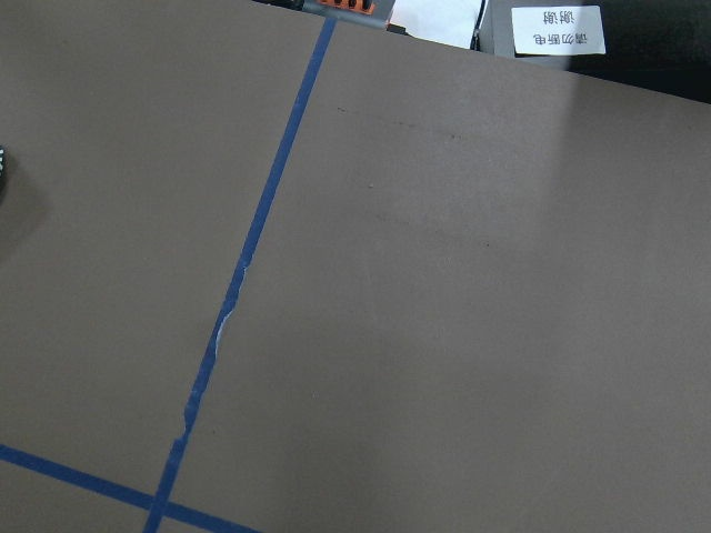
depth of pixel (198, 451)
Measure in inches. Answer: About 14.3in
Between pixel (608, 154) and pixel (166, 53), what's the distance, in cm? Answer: About 37.3cm
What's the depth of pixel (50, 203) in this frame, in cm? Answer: About 41.0cm
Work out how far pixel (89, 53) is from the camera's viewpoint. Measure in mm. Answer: About 438mm
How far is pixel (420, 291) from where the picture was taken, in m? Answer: About 0.384m
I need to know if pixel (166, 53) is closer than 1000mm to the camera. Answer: Yep
